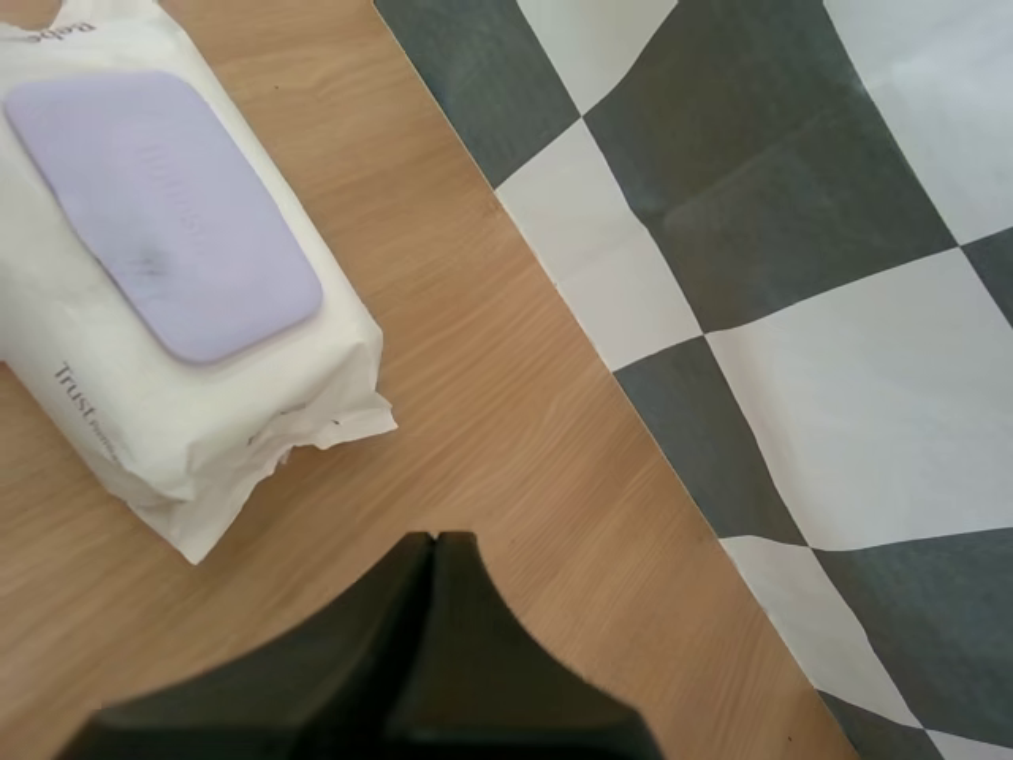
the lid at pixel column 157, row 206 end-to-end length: 10.9 centimetres
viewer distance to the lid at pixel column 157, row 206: 21.4 centimetres
